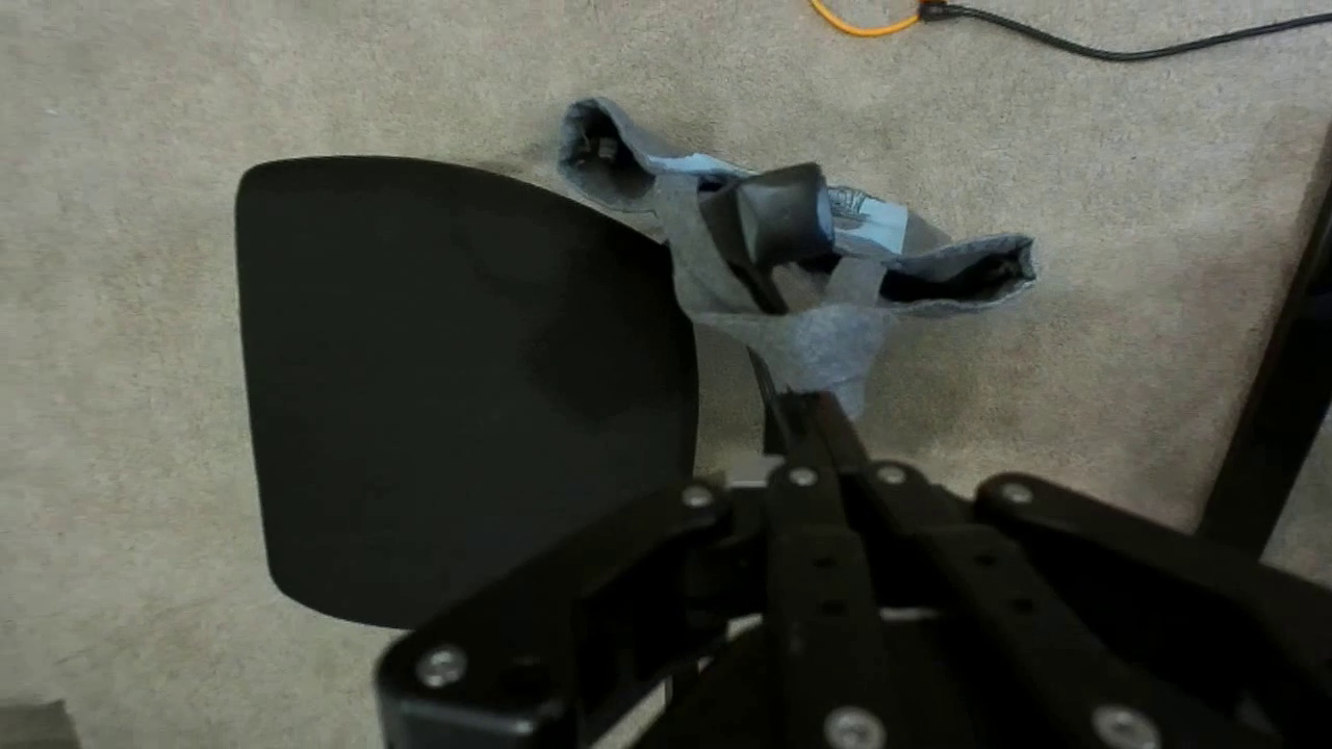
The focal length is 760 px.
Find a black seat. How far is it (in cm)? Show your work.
Position in the image: (459, 384)
Opposite edges: (247, 401), (697, 367)
Apparent size = √((697 − 247)² + (401 − 367)²) = 451 px
True size ≈ 42.5 cm
Distance from the camera = focal length × true size ÷ apparent size = 760 × 42.5 ÷ 451 = 71.6 cm
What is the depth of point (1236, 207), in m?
0.969
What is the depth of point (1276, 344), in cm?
94.7
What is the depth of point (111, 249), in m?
1.248
